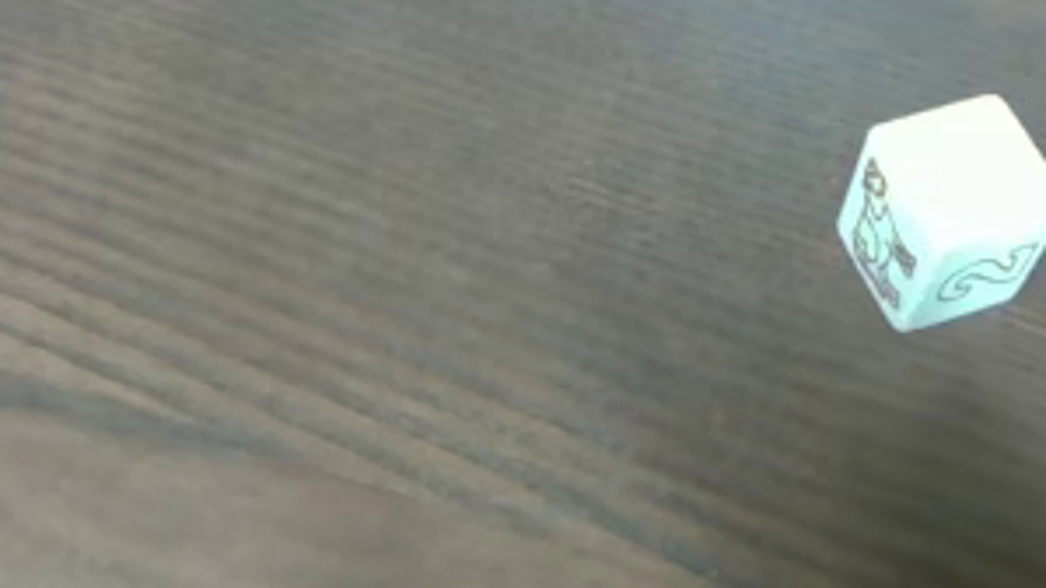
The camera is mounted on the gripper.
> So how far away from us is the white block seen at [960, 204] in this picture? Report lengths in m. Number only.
0.208
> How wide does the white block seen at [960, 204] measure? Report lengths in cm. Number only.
3.9
